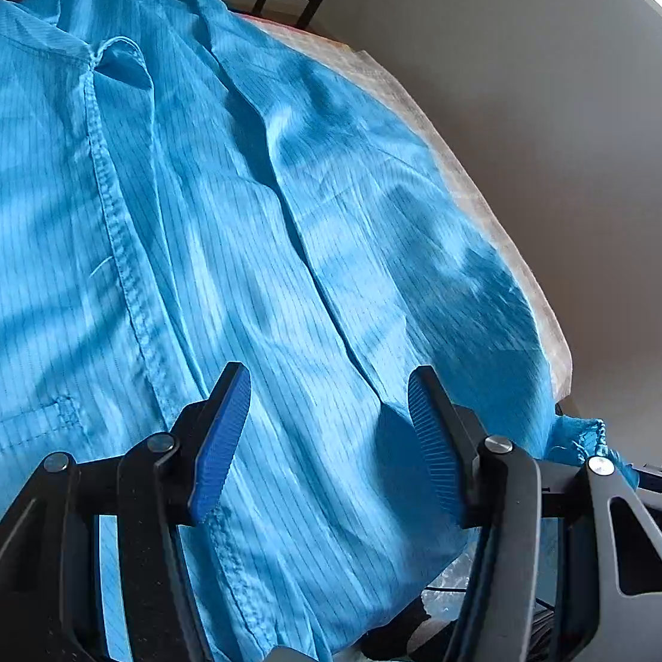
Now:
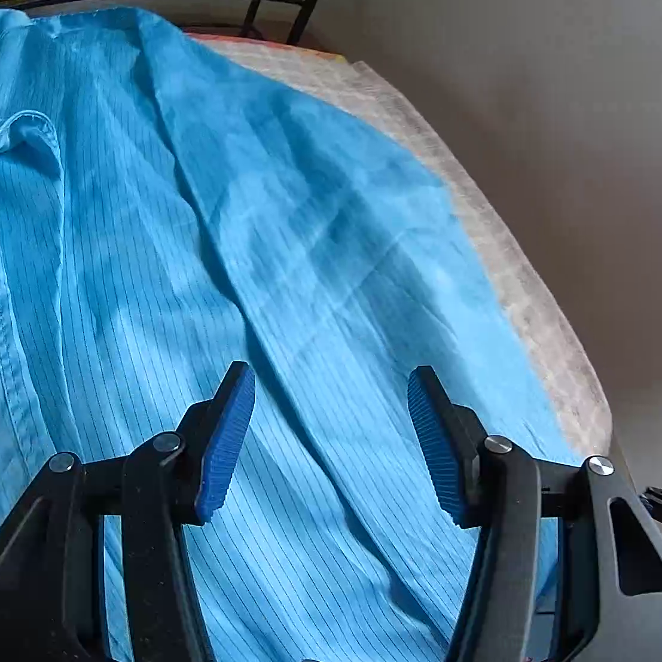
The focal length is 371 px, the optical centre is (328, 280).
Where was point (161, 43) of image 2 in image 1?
[214, 12]
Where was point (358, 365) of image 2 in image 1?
[364, 244]
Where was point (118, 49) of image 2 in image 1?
[176, 12]
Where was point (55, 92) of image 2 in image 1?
[132, 32]
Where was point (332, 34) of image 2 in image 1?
[333, 31]
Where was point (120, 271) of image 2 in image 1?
[198, 152]
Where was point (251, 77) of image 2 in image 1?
[282, 47]
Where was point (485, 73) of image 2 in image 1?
[471, 73]
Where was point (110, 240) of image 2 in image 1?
[190, 133]
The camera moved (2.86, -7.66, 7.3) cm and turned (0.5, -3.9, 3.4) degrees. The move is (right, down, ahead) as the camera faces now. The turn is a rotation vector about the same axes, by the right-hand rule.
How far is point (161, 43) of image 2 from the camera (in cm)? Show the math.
Match in image 1: (214, 12)
Lens distortion: too large to triangulate
Depth by eye ≈ 27.8 cm
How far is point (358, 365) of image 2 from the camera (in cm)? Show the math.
Match in image 1: (364, 244)
Lens distortion: small
With the camera's turn undone = (364, 244) rotated by (-0.5, 3.9, -3.4) degrees = (388, 244)
Disparity in y = 244 - 365 = -121 px
Pixels from centre = 244 - 280 = -36 px
Depth = (focal length · move down - pixels from centre · move ahead) / disparity = (371 · (-7.66) - (-36) · 7.3) / (-121) = (-2841.86 - (-262.8)) / (-121) = -2579.06 / (-121) = 21.3 cm
